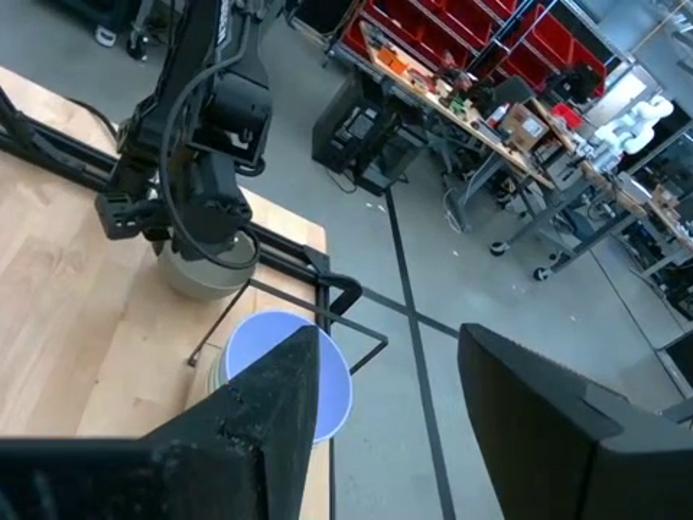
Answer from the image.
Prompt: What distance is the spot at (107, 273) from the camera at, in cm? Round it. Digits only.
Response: 64

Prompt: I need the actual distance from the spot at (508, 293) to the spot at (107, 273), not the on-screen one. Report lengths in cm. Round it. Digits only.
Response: 334

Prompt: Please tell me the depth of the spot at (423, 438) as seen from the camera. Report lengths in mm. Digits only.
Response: 2048

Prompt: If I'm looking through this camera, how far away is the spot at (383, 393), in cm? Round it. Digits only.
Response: 209

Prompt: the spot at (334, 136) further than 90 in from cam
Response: yes

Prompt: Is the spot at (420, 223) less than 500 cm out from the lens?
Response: yes

